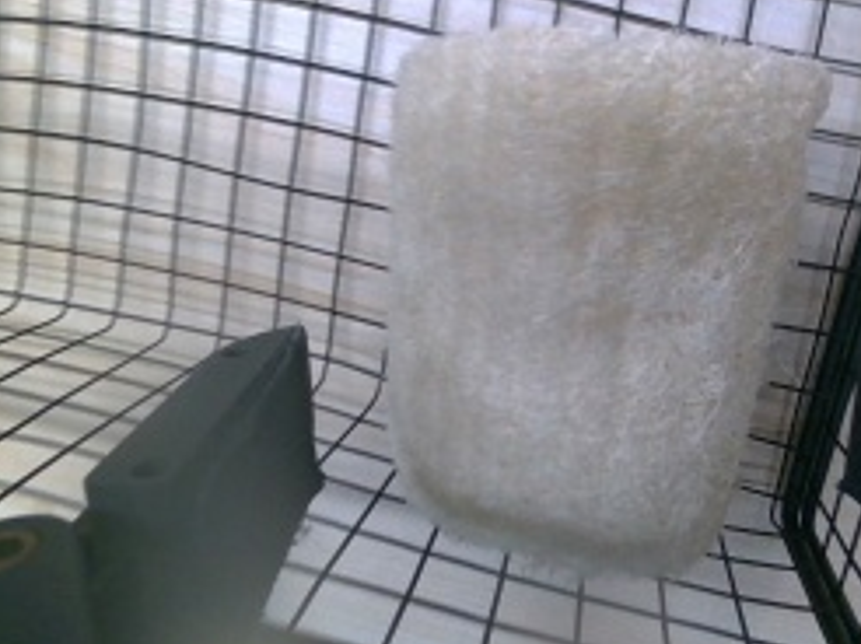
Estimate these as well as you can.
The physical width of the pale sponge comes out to 56 millimetres.
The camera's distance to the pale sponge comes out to 95 millimetres.
